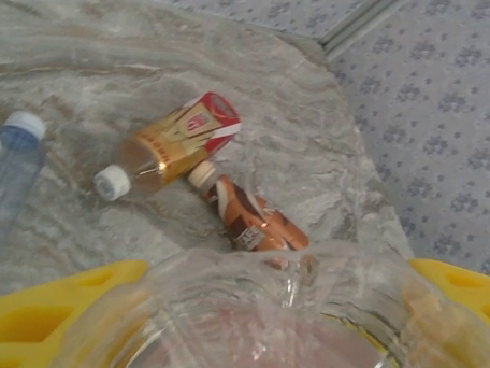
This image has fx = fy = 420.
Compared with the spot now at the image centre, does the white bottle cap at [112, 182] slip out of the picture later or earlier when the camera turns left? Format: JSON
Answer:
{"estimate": "later"}
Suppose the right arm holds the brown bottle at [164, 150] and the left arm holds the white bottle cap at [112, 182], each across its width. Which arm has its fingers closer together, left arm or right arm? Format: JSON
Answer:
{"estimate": "left arm"}
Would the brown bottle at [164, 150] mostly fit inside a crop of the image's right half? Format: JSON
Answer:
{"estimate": "no"}
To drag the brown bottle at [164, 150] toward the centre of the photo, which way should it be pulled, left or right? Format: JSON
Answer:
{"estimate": "right"}
